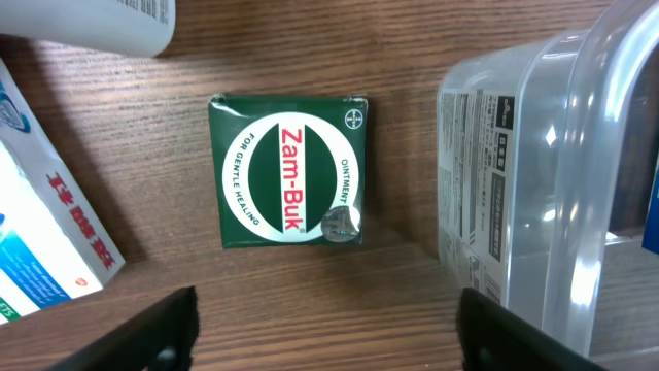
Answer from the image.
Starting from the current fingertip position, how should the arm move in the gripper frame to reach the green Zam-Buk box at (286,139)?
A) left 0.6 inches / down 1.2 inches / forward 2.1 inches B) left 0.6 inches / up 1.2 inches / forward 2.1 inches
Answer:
B
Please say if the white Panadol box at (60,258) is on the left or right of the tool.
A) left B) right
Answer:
A
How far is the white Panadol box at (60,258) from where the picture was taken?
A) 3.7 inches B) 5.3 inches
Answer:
B
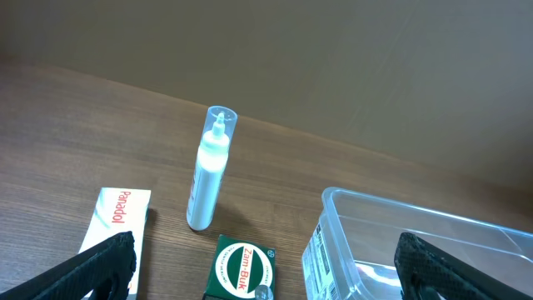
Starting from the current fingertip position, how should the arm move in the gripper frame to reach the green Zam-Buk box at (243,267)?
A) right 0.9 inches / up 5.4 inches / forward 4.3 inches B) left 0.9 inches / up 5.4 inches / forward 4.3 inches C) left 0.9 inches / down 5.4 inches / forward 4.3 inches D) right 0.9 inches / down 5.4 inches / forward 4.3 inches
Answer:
C
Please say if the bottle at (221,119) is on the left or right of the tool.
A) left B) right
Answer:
A
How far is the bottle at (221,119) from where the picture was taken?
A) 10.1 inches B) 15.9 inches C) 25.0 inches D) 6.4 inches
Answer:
A
